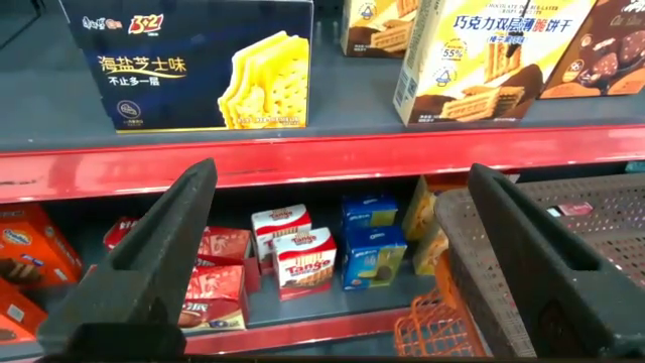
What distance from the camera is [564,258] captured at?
0.266 ft

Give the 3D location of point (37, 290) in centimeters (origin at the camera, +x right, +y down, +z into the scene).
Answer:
(-53.4, 20.6, 61.9)

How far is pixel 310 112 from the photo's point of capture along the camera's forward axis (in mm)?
316

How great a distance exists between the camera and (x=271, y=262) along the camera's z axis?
0.628 metres

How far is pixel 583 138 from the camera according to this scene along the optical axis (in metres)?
0.328

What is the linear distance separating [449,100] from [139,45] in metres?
0.250

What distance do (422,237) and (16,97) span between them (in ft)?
2.152

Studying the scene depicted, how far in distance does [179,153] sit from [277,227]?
319mm

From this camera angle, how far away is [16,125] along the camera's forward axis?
0.287 meters

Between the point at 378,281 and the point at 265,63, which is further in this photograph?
the point at 378,281

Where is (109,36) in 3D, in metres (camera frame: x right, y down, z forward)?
(-0.146, -0.100, 0.226)

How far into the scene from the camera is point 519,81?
283 millimetres

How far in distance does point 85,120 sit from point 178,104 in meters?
0.102

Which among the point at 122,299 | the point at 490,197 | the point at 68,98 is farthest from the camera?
the point at 68,98

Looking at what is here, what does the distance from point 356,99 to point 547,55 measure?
0.548 ft

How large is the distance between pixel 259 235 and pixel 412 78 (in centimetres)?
38.6

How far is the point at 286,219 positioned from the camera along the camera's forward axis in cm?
59.0

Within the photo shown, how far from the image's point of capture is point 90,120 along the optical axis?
0.970 feet

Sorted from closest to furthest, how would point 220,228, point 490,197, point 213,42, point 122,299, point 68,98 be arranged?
point 122,299 → point 490,197 → point 213,42 → point 68,98 → point 220,228

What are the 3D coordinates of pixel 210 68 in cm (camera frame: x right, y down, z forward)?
(-8.4, -8.6, 24.9)

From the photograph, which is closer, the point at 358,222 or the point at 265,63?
the point at 265,63

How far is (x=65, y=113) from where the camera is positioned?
0.300 metres
